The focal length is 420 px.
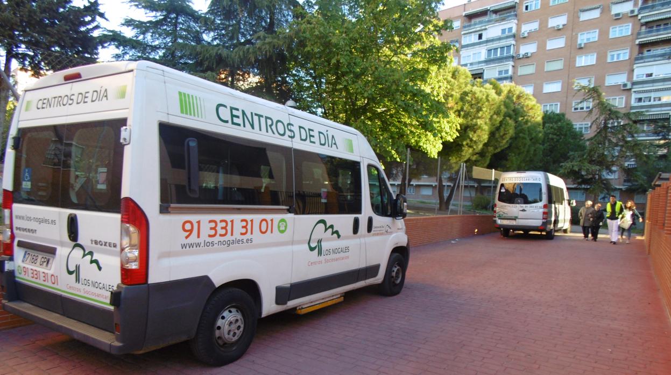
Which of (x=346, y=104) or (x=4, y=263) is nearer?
(x=4, y=263)

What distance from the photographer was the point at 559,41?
47000 mm

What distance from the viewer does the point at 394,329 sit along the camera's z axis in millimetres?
5047

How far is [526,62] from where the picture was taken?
49094 millimetres

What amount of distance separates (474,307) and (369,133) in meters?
5.86

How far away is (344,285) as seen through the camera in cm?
543

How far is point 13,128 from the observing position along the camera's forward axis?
13.3 feet

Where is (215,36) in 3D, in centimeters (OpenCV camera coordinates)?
(-359, -451, 1265)

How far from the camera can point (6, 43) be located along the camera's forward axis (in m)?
12.3

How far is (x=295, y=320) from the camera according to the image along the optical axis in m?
5.24

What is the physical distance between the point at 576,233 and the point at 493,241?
366 inches

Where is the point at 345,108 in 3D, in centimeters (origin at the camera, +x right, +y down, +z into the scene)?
(28, -215, 1152)

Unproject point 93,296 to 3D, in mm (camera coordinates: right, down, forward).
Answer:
(-1880, 852, 3291)

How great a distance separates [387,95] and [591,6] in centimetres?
4605

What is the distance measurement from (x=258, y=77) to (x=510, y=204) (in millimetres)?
10651

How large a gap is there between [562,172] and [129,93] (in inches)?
1199

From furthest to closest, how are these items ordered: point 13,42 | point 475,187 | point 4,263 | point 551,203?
point 475,187
point 551,203
point 13,42
point 4,263

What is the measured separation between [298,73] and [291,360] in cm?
942

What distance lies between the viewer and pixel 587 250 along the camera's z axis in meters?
13.7

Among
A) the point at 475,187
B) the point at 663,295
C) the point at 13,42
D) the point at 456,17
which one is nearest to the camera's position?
the point at 663,295

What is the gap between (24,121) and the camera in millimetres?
3941

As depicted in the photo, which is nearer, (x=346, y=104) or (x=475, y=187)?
(x=346, y=104)

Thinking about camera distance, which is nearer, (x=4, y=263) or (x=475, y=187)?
(x=4, y=263)
